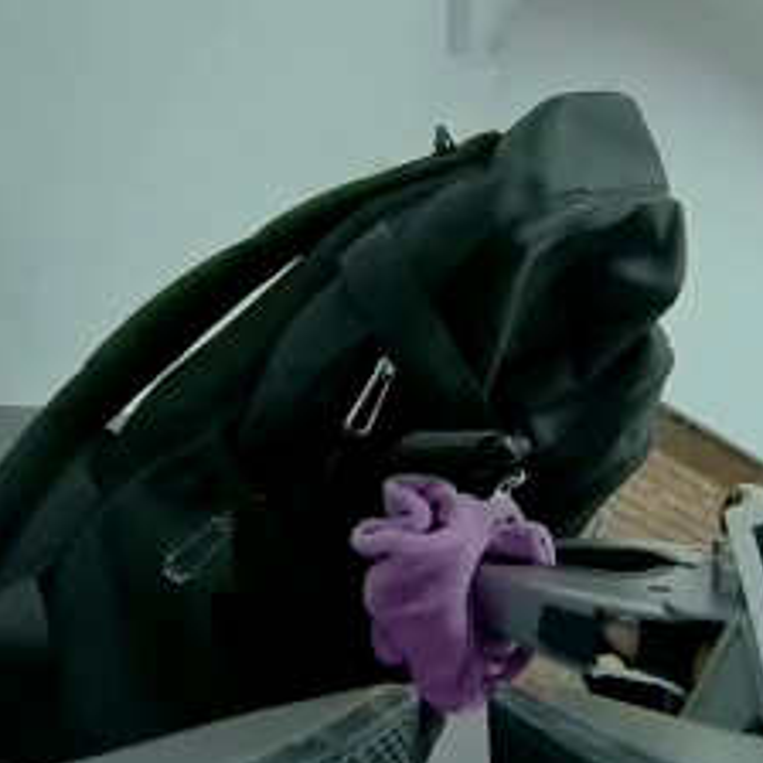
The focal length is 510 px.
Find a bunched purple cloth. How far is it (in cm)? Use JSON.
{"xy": [441, 573], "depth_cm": 19.1}
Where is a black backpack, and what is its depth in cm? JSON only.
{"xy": [325, 434], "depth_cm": 19.2}
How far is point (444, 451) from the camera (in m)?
0.19
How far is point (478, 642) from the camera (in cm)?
20.7
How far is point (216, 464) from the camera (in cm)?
19.4
